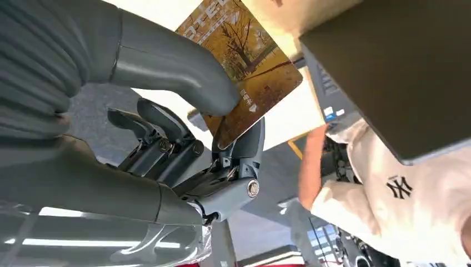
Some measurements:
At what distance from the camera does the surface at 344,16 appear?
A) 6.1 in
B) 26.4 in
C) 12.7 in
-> C
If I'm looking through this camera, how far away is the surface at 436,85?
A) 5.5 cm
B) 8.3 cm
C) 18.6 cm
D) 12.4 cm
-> C
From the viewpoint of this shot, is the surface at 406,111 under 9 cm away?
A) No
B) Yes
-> A
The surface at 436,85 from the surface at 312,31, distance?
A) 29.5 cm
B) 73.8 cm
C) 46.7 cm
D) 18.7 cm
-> D
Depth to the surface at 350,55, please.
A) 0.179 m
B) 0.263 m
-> B
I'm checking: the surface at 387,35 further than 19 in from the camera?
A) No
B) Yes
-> A
